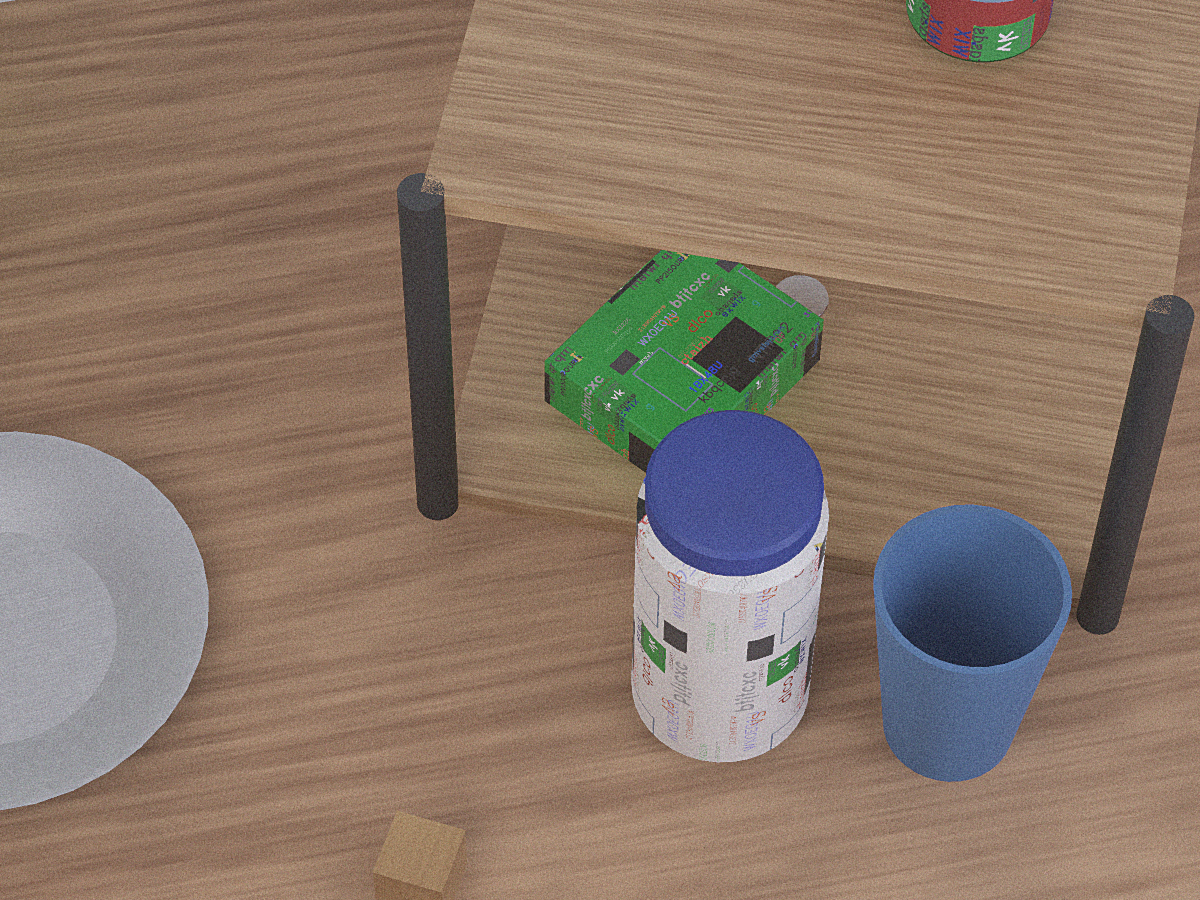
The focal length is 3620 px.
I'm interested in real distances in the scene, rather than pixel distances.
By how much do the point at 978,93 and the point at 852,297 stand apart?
201 millimetres

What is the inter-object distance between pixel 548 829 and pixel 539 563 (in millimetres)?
118

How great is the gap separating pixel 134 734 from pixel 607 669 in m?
0.18

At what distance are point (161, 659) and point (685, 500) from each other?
240 millimetres

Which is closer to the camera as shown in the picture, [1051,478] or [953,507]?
[953,507]

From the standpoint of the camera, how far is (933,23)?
130.0 centimetres

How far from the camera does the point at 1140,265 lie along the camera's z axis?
1.26 meters

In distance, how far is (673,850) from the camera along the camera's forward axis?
4.471 ft

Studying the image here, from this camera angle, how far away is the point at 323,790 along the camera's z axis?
137.6 cm

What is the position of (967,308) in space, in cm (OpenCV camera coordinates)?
(15.1, -5.8, 148.9)

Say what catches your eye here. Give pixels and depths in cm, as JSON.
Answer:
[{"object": "cup", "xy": [969, 617], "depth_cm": 137.6}, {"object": "jar", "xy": [727, 584], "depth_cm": 127.3}]

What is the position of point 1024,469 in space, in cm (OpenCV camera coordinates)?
(16.9, 0.8, 144.5)

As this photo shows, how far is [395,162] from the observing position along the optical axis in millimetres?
1541

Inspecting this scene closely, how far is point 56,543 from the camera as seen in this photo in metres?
1.43

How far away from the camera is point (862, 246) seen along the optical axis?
1265mm

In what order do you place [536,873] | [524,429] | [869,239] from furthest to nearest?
[524,429], [536,873], [869,239]

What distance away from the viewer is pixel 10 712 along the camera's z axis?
1389mm

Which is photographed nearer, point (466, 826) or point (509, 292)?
point (466, 826)
